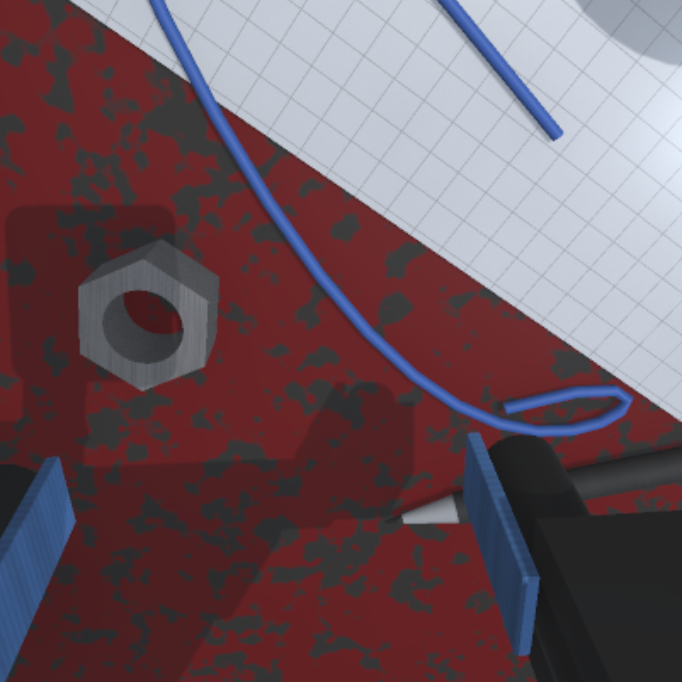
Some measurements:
Right or left: which way to slide the gripper toward the pen? Right.
From the fingertips, how would one move along the gripper's axes to arrive at point (449, 507)? Right 4.9 centimetres, then down 6.2 centimetres, then forward 5.7 centimetres.
Robot self-check: advance 10 centimetres in gripper direction; still short of the pen? (yes/no) No.
How far is the nut in front of your fingers, counting only the gripper's forward direction? ~6.4 centimetres.
